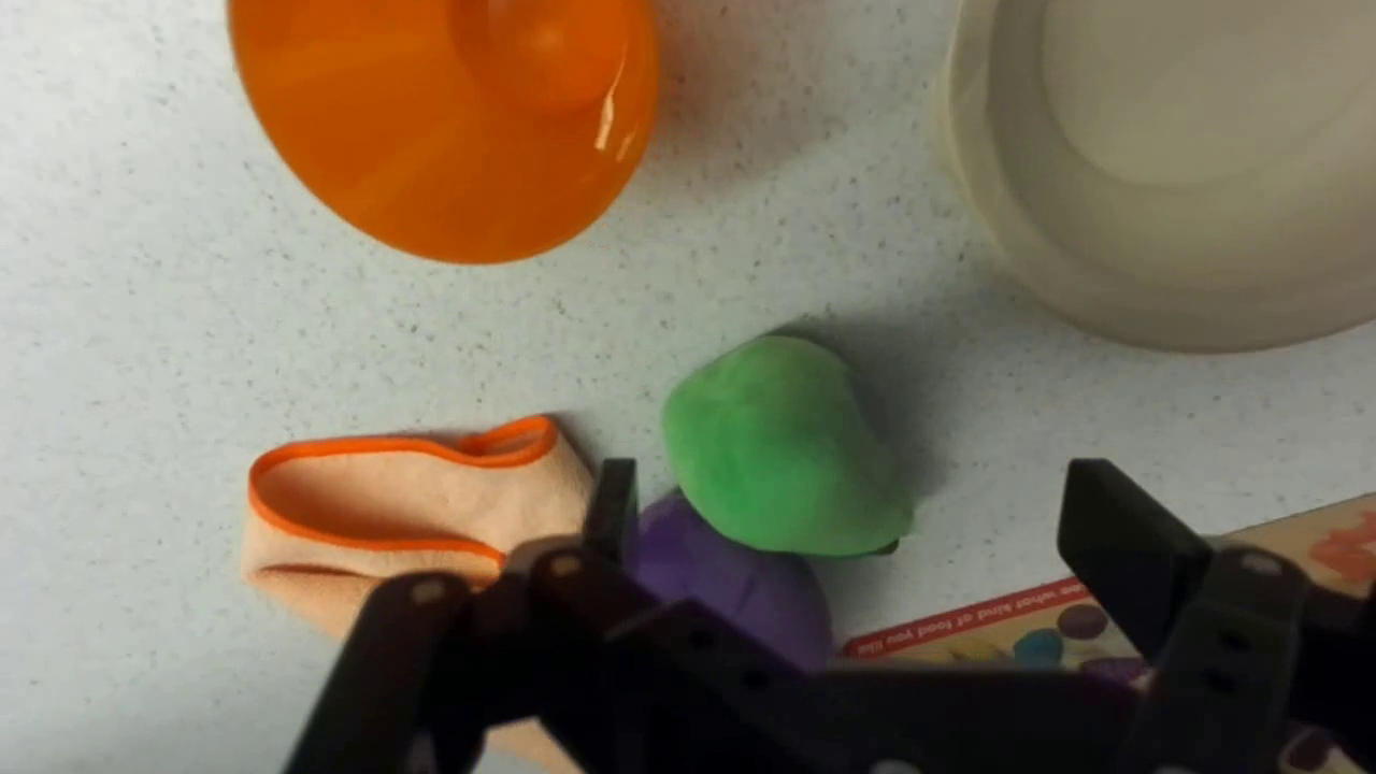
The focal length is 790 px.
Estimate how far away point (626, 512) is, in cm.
13.5
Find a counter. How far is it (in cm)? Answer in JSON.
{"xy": [195, 355], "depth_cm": 26.9}
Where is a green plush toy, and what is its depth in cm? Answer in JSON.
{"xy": [786, 446], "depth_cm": 21.4}
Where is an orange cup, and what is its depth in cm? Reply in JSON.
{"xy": [447, 129], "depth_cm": 19.9}
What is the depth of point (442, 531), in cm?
29.6
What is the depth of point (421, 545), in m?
0.29
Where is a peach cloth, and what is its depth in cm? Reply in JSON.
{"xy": [419, 500], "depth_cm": 28.9}
